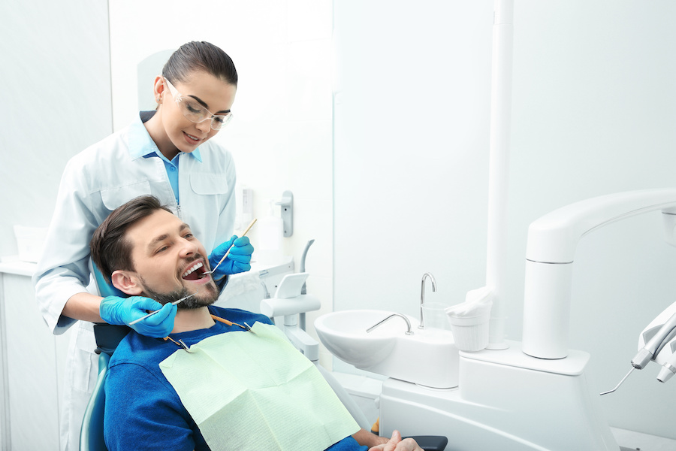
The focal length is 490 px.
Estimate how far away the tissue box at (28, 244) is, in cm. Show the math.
Edges: (30, 226), (30, 262)
Actual size ≈ 15.3 cm
Size in the image = 262 − 226 = 36 px
Distance from the camera = focal length × actual size ÷ size in the image = 490 × 15.3 ÷ 36 = 208.2 cm
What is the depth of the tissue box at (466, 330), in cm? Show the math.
Edges: (448, 318), (489, 318)
Actual size ≈ 11.1 cm
Size in the image = 489 − 448 = 41 px
Distance from the camera = focal length × actual size ÷ size in the image = 490 × 11.1 ÷ 41 = 132.7 cm
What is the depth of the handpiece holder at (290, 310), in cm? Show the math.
Edges: (308, 273), (308, 358)
Actual size ≈ 26.8 cm
Size in the image = 358 − 273 = 85 px
Distance from the camera = focal length × actual size ÷ size in the image = 490 × 26.8 ÷ 85 = 154.5 cm
